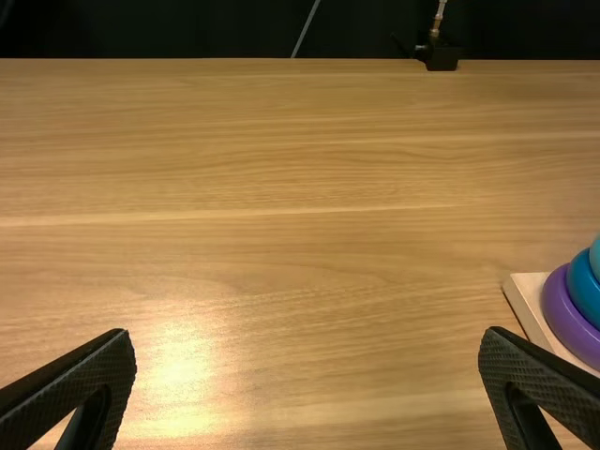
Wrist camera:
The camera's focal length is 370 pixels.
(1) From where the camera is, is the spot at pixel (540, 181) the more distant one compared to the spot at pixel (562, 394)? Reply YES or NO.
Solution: YES
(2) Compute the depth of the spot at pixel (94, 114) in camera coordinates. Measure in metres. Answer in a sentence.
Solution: From the lens, the spot at pixel (94, 114) is about 0.42 m away.
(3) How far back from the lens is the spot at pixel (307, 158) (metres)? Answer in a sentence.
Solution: From the viewpoint of this photo, the spot at pixel (307, 158) is 0.37 m away.
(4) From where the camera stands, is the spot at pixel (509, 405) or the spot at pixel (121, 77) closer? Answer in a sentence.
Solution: Of the spot at pixel (509, 405) and the spot at pixel (121, 77), the shallower in depth is the spot at pixel (509, 405).
